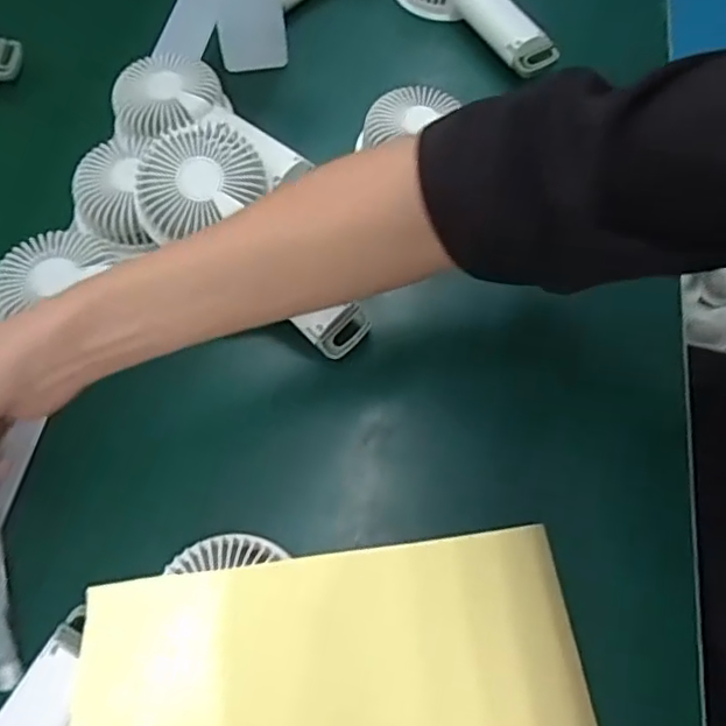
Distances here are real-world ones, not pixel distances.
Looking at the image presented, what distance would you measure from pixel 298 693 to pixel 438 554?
0.075m

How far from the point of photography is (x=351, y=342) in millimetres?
453

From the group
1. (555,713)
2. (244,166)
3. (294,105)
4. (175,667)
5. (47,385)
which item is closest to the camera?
(175,667)

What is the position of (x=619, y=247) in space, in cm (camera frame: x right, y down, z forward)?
(11.8, -5.4, 31.4)

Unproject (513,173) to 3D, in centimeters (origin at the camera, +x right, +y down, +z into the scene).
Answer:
(7.0, -8.9, 31.5)

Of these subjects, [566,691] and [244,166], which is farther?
[244,166]

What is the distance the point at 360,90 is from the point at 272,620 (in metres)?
0.449

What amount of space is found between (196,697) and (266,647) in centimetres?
2.9

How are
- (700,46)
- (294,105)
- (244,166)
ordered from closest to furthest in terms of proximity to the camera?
1. (244,166)
2. (294,105)
3. (700,46)

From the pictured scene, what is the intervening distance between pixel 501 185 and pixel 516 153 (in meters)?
0.016

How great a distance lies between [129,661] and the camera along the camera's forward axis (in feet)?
0.853

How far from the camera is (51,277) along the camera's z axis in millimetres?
428

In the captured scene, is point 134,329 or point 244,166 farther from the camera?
point 244,166

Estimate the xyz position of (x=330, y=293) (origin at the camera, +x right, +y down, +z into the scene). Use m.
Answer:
(-0.017, -0.039, 0.367)

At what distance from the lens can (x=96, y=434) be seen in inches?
20.02

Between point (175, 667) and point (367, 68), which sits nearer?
point (175, 667)

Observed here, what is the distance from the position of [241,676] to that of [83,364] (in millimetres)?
167

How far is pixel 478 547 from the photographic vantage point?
0.307 metres

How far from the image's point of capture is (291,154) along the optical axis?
0.491 m

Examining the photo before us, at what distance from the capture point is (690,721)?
38.3 centimetres

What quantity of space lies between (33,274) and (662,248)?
1.184ft

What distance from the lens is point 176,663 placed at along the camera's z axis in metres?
0.263

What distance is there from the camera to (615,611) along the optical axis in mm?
407
